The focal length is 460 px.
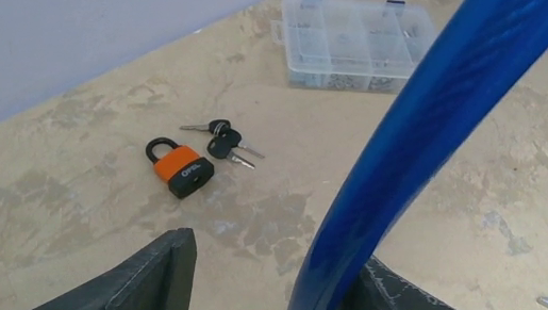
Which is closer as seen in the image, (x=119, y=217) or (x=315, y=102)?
(x=119, y=217)

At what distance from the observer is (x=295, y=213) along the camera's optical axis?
455 mm

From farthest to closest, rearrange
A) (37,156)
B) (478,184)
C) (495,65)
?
(478,184)
(37,156)
(495,65)

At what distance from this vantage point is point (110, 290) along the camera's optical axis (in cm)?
9.2

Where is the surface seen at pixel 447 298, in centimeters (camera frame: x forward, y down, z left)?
(42.1, 13.5, -16.3)

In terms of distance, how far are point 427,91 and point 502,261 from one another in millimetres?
461

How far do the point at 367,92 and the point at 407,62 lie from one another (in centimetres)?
5.9

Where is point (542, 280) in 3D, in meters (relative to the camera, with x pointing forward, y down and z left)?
(0.446, 0.126, -0.269)

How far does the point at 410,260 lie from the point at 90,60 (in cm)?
40.5

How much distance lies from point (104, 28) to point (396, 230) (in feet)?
1.248

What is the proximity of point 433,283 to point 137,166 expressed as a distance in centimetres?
31.2

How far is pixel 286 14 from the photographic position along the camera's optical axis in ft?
1.922

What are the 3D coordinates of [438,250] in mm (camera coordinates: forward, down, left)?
(451, 96, -165)

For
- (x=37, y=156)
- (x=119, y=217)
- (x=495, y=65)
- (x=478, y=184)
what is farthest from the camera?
(x=478, y=184)

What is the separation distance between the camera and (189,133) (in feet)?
1.635

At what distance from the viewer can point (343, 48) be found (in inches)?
21.93

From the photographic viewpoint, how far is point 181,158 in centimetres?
45.0

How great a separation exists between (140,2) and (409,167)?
514 mm

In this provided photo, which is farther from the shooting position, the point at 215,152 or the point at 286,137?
the point at 286,137

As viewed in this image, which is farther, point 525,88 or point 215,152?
point 525,88

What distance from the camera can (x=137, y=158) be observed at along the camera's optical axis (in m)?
0.470

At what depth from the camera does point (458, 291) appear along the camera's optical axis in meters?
0.428

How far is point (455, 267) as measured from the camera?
0.442m
